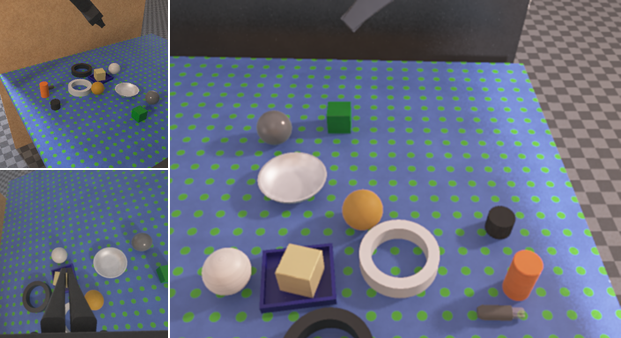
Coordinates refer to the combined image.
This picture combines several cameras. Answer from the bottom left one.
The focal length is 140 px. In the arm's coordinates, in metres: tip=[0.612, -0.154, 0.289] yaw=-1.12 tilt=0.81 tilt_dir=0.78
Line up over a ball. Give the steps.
Ball: at (94, 299)
Going straight down, the gripper lands at: (94, 295)
Offset right in the picture ≈ -0.002 m
Offset up in the picture ≈ -0.013 m
Picture right, in the arm's axes = (cos(yaw), sin(yaw)) = (cos(-1.12), sin(-1.12)) = (0.436, -0.900)
Picture up, in the arm's axes = (-sin(yaw), cos(yaw)) = (0.900, 0.436)
Move = offset right × picture right + offset up × picture up = -0.002 × (0.436, -0.900) + (-0.013) × (0.900, 0.436) = (-0.013, -0.004) m
New position = tip + move = (0.612, -0.154) + (-0.013, -0.004) = (0.599, -0.158) m
Distance to move = √((-0.013)² + (-0.004)²) = 0.014 m
Lined up before the move (within 0.02 m)? 0.014 < 0.02, so yes
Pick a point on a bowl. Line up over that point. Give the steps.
Bowl: at (110, 262)
Going straight down, the gripper lands at: (94, 295)
Offset right in the picture ≈ 0.055 m
Offset up in the picture ≈ 0.104 m
Picture right, in the arm's axes = (cos(yaw), sin(yaw)) = (cos(-1.12), sin(-1.12)) = (0.436, -0.900)
Picture up, in the arm's axes = (-sin(yaw), cos(yaw)) = (0.900, 0.436)
Move = offset right × picture right + offset up × picture up = 0.055 × (0.436, -0.900) + 0.104 × (0.900, 0.436) = (0.118, -0.004) m
New position = tip + move = (0.612, -0.154) + (0.118, -0.004) = (0.730, -0.158) m
Distance to move = √(0.118² + (-0.004)²) = 0.118 m
Lined up before the move (within 0.02 m)? 0.118 ≥ 0.02, so no
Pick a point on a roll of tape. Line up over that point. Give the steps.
Roll of tape: at (27, 295)
Going straight down, the gripper lands at: (94, 295)
Offset right in the picture ≈ -0.242 m
Offset up in the picture ≈ 0.015 m
Picture right, in the arm's axes = (cos(yaw), sin(yaw)) = (cos(-1.12), sin(-1.12)) = (0.436, -0.900)
Picture up, in the arm's axes = (-sin(yaw), cos(yaw)) = (0.900, 0.436)
Move = offset right × picture right + offset up × picture up = -0.242 × (0.436, -0.900) + 0.015 × (0.900, 0.436) = (-0.092, 0.224) m
New position = tip + move = (0.612, -0.154) + (-0.092, 0.224) = (0.520, 0.070) m
Distance to move = √((-0.092)² + 0.224²) = 0.242 m
Lined up before the move (within 0.02 m)? 0.242 ≥ 0.02, so no
